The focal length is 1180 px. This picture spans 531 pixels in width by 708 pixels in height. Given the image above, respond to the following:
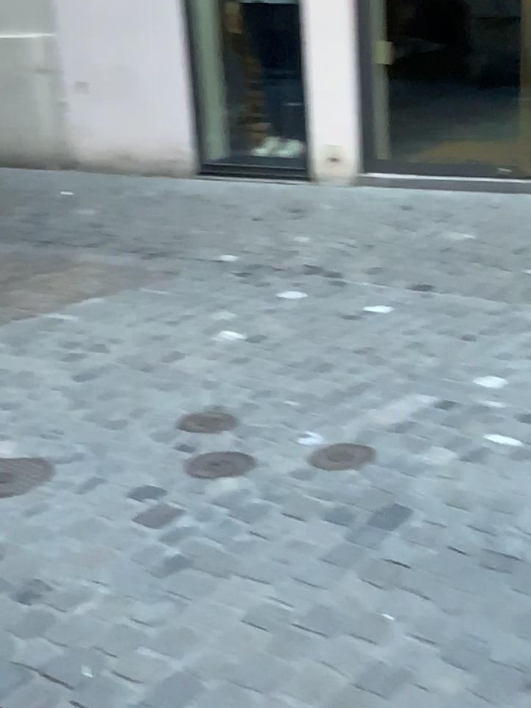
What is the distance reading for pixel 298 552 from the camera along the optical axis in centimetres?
266

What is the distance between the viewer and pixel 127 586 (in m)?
2.58

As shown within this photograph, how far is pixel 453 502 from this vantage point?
9.27ft

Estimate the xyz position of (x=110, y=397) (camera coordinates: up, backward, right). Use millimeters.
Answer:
(-134, -3660, -470)

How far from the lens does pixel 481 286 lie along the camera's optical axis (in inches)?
181

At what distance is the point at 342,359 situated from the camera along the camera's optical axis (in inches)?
151

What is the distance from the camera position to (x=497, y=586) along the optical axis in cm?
246

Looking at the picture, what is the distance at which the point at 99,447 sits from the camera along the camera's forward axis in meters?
3.30

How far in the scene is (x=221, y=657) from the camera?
2299mm

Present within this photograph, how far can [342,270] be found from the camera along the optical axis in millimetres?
4936
